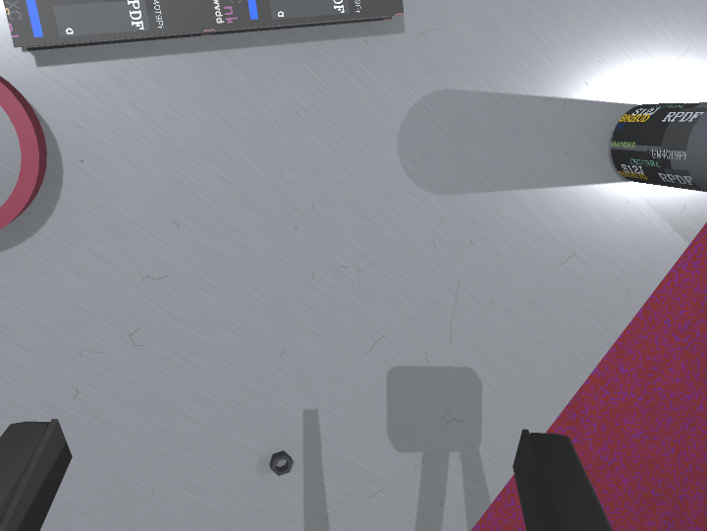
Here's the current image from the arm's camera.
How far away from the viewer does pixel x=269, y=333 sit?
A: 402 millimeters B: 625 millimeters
A
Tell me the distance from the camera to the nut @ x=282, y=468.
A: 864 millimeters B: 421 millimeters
B
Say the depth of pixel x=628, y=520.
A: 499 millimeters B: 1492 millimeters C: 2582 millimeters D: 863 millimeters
B
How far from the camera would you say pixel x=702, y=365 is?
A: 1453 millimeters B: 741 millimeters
A
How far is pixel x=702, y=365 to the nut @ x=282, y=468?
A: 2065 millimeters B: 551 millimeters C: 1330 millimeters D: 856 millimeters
C
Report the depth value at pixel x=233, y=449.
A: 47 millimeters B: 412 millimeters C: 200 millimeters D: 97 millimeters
B
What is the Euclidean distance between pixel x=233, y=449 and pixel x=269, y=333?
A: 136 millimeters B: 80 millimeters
B
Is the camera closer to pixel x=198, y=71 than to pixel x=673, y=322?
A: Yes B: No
A
